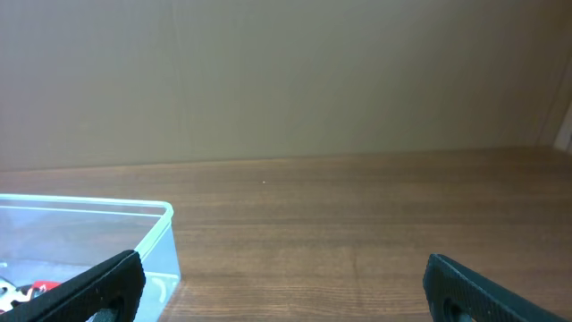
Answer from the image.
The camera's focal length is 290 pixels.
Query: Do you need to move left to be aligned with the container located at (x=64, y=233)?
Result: yes
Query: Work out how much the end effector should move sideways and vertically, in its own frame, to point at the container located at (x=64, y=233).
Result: left: 27.9 cm, down: 16.4 cm
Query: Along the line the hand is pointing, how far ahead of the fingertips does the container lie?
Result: approx. 21.9 cm
